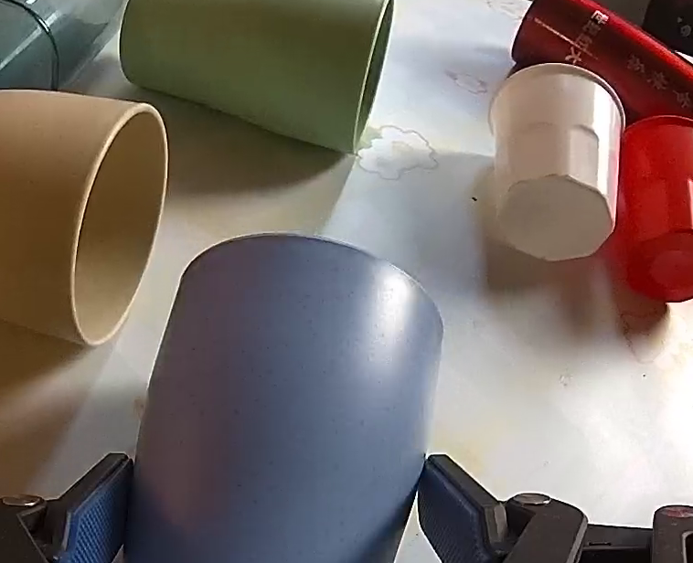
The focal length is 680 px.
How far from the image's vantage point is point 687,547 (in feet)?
0.279

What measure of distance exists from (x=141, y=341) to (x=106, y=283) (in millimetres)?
22

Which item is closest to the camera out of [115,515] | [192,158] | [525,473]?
[115,515]

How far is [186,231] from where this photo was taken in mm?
239

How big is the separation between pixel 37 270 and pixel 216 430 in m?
0.069

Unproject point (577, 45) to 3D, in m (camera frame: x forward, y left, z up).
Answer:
(0.356, -0.132, 0.133)

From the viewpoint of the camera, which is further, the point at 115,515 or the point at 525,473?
the point at 525,473

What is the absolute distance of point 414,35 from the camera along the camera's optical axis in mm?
391

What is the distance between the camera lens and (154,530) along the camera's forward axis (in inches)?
4.51

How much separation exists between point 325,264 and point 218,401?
0.032m

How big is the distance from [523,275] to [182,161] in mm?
144

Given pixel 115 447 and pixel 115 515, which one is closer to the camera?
pixel 115 515

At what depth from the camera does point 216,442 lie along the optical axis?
0.377 ft

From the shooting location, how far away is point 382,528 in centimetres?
12.1

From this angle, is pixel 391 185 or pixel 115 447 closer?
pixel 115 447

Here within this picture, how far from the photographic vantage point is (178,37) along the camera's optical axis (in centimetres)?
25.1

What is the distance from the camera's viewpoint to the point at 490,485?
20.6cm

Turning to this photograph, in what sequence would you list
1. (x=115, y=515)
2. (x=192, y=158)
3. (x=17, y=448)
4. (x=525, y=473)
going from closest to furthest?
(x=115, y=515), (x=17, y=448), (x=525, y=473), (x=192, y=158)

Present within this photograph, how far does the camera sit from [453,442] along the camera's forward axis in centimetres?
21.3

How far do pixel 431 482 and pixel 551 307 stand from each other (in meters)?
0.154

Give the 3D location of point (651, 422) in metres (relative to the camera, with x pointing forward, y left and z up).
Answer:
(0.242, -0.119, -0.053)

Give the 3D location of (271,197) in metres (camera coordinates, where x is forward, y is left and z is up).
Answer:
(0.263, 0.029, 0.032)

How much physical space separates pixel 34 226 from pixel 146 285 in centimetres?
7.1
